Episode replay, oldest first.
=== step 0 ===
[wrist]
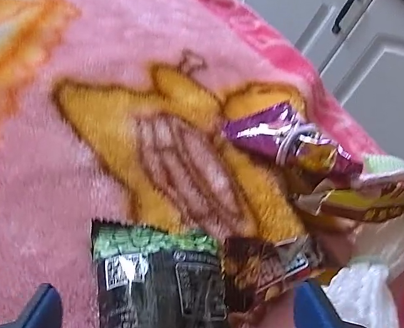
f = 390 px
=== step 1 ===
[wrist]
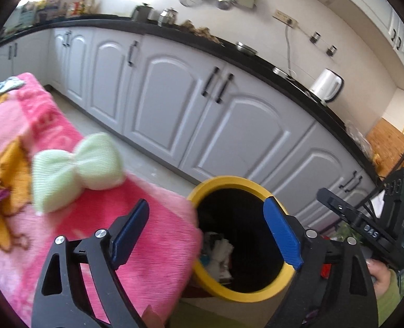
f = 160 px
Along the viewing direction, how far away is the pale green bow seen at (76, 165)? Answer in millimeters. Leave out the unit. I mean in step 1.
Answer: 143
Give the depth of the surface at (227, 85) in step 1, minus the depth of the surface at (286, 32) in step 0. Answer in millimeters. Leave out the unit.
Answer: -404
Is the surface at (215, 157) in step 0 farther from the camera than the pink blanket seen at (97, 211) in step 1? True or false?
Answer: True
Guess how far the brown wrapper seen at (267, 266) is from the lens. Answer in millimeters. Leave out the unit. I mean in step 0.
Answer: 164
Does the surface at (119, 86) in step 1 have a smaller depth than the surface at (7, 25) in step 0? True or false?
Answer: False
